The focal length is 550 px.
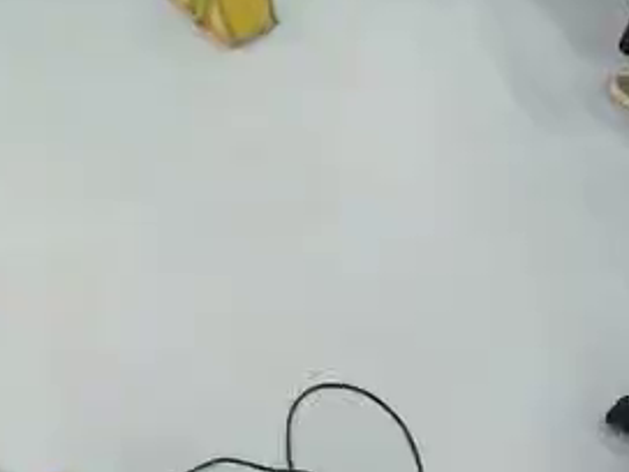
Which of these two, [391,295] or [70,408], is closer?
[70,408]

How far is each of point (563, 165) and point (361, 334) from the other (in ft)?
2.592

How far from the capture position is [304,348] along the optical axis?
1260 millimetres

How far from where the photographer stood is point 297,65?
6.424 ft

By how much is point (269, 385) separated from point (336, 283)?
1.051ft

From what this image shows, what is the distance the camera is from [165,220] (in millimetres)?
1533

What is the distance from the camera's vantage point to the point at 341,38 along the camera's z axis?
205.1 centimetres

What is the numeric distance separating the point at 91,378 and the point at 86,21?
1.455 metres

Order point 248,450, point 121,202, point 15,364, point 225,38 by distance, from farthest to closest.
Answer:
1. point 225,38
2. point 121,202
3. point 15,364
4. point 248,450

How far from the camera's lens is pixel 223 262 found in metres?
1.433

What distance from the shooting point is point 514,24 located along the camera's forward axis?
2.086 m

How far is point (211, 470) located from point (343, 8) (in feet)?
5.539

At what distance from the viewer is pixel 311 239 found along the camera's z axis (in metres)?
1.478

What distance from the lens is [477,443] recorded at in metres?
1.105

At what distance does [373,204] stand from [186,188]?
0.522m

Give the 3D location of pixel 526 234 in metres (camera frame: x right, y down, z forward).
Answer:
(0.538, 0.007, 1.479)

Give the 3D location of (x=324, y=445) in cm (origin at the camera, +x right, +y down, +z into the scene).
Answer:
(2.3, 43.8, 110.3)

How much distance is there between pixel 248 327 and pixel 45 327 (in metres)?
0.505

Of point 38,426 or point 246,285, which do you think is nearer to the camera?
point 38,426

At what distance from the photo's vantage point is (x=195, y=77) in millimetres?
1932

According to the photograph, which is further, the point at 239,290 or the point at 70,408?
the point at 239,290

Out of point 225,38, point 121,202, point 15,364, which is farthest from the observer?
point 225,38

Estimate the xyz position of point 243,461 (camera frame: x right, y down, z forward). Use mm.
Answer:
(-148, 468, 1081)
